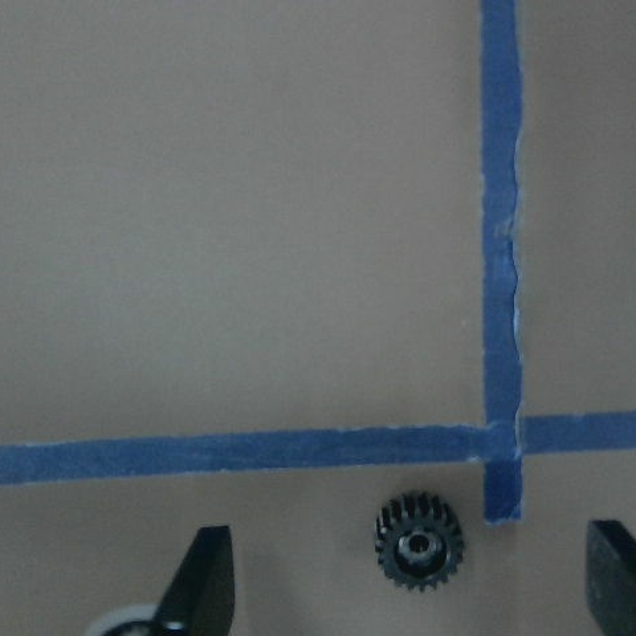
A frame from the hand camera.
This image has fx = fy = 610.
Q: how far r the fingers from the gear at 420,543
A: 6 mm
